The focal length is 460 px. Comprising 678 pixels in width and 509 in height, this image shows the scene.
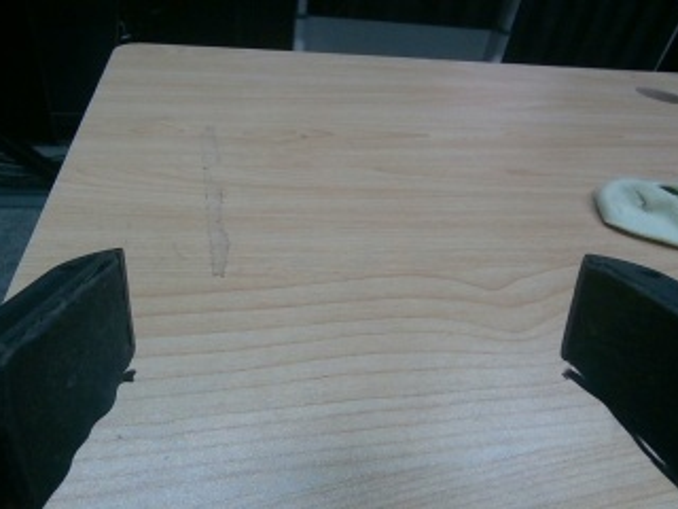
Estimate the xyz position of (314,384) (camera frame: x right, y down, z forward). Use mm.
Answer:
(-9, 44, 156)

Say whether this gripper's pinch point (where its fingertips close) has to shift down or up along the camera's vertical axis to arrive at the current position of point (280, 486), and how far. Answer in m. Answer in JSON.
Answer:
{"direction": "down", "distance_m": 0.058}

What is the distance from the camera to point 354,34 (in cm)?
132.1

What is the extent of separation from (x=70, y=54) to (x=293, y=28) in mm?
612

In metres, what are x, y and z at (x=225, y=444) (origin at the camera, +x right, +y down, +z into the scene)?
(-0.034, 0.057, 0.135)

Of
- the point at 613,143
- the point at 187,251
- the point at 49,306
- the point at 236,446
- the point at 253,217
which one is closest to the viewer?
the point at 49,306

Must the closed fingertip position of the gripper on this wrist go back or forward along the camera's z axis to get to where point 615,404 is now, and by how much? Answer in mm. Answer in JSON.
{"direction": "back", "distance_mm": 29}

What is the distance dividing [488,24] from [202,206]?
1401 millimetres

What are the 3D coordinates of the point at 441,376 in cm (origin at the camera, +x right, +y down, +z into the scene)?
(3.6, 4.3, 16.6)

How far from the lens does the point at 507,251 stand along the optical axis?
234mm

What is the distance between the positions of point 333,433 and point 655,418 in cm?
8.9

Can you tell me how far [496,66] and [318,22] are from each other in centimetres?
90.5

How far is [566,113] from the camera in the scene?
42.6cm

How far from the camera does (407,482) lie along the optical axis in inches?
5.24

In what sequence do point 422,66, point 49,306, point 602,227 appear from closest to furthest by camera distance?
point 49,306, point 602,227, point 422,66

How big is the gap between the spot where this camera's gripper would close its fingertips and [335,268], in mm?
94

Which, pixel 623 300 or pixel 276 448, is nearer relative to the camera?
pixel 623 300

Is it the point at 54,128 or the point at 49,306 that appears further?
the point at 54,128

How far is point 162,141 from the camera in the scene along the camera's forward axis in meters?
0.28

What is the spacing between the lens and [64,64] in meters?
1.19

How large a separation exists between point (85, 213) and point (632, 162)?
364 millimetres

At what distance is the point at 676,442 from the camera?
0.239 ft

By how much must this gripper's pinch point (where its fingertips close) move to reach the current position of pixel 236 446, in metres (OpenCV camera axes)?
(-0.033, 0.051, 0.022)

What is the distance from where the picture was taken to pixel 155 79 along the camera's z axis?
362 mm

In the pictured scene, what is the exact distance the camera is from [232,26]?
4.140 feet

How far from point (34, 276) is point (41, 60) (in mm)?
1301

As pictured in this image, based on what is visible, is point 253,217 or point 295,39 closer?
point 253,217
